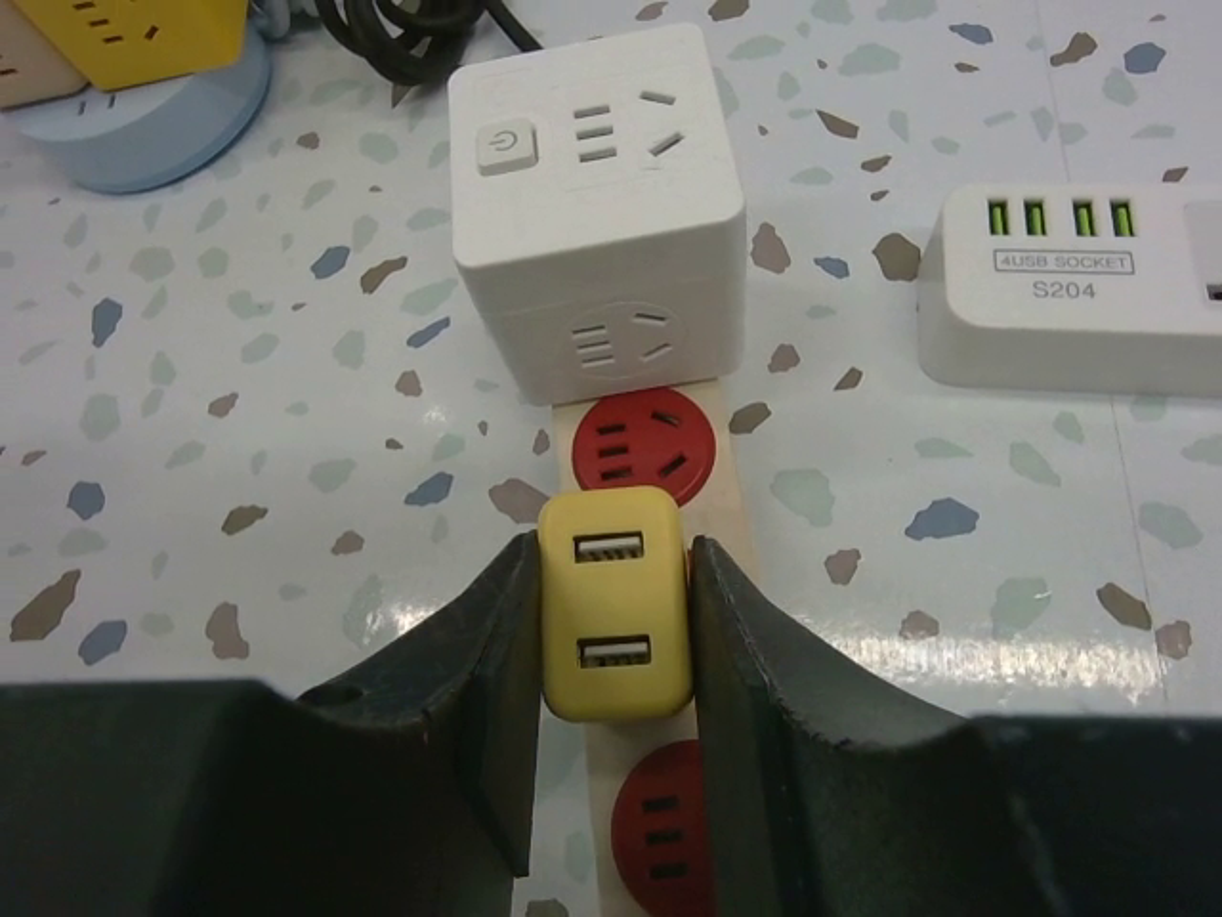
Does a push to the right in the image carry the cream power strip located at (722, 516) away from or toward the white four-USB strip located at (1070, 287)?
toward
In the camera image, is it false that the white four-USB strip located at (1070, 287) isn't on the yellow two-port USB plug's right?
yes
